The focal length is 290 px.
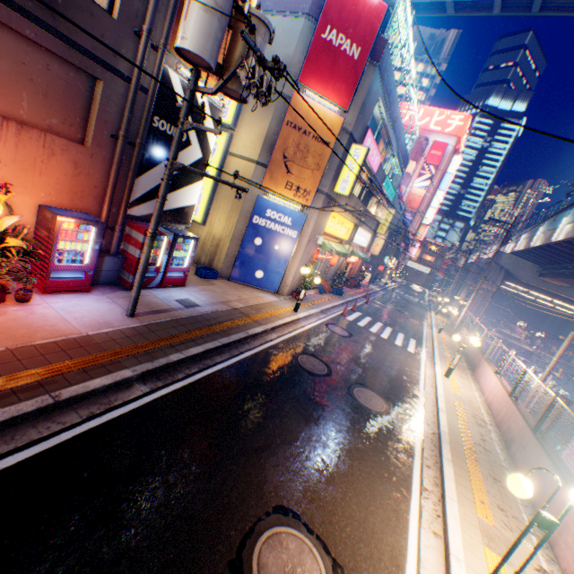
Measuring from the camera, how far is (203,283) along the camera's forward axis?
12.6 meters

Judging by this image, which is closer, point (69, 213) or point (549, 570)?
point (549, 570)

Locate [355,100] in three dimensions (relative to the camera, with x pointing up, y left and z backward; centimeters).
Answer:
(874, -320, -1341)

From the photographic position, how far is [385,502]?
539 cm

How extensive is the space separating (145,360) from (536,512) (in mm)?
7051

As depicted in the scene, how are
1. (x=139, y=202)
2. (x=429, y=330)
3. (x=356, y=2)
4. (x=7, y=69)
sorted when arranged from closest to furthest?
(x=7, y=69) < (x=139, y=202) < (x=356, y=2) < (x=429, y=330)

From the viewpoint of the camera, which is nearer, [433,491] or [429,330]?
[433,491]

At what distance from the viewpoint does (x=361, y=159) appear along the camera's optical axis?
1437cm

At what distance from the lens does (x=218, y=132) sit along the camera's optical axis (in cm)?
624

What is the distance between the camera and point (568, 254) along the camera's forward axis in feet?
75.5

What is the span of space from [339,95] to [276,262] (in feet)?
26.6

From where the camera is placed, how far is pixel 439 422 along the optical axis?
8734mm

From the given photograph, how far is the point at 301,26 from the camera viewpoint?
1191cm

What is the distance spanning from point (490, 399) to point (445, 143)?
56514mm

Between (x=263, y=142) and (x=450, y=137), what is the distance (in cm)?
5608

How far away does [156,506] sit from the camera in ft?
12.8

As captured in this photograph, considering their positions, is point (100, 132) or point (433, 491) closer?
point (433, 491)

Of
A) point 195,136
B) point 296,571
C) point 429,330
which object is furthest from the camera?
point 429,330

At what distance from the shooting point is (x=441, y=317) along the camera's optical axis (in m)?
32.0

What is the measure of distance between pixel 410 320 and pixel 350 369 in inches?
633

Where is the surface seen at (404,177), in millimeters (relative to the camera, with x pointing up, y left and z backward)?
(22036, -23655, -57562)

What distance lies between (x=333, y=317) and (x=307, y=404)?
919 centimetres

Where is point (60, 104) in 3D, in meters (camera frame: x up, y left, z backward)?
(4.33, 5.38, -6.82)
